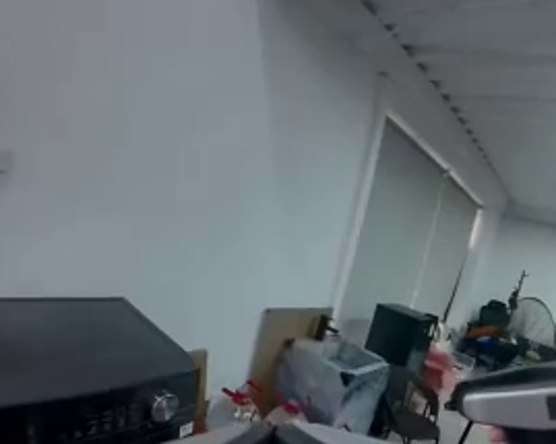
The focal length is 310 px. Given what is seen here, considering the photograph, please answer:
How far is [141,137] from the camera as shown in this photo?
1.186 meters

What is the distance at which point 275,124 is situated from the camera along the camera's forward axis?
1.612 meters

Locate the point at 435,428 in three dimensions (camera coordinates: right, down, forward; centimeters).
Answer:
(112.7, 141.2, 175.7)

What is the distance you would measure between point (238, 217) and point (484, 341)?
190.66 inches

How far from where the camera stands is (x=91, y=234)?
3.609 ft

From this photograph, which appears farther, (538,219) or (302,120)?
(538,219)

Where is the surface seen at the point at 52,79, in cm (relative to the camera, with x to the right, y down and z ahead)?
(-78.5, -53.5, 94.2)

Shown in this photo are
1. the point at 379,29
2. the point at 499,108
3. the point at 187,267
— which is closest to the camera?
the point at 187,267

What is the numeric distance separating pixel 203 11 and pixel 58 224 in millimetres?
1074

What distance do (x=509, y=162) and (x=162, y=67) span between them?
3.938m

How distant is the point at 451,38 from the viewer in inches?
70.94

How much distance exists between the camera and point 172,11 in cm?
117.7

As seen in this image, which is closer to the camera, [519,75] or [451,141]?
[519,75]

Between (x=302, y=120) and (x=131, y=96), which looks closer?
(x=131, y=96)

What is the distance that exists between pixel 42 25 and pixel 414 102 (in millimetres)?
2500

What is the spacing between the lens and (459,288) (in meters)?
4.676

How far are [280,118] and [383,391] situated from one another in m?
1.781

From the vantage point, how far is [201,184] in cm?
138.6

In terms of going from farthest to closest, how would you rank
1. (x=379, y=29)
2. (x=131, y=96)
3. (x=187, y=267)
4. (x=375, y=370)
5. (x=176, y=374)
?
(x=379, y=29)
(x=375, y=370)
(x=187, y=267)
(x=131, y=96)
(x=176, y=374)

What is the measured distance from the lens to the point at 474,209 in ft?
14.894

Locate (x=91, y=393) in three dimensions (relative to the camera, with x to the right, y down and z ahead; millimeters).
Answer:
(-316, 279, 425)

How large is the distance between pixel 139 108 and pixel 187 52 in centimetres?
32.3

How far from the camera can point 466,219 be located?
4.313 meters
